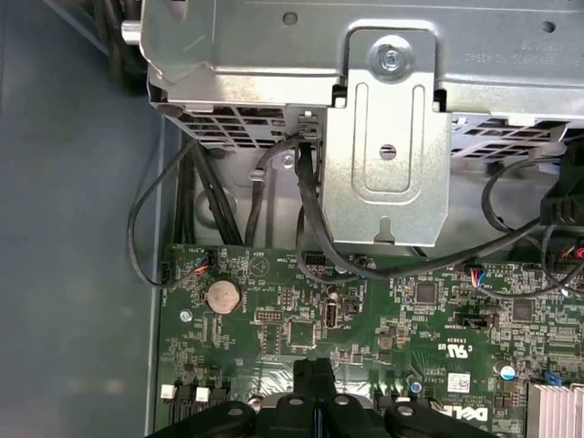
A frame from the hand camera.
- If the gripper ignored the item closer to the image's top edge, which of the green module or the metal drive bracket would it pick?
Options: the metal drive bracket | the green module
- the green module
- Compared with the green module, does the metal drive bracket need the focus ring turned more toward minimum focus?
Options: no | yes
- yes
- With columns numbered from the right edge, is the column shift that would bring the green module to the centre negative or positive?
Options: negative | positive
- positive
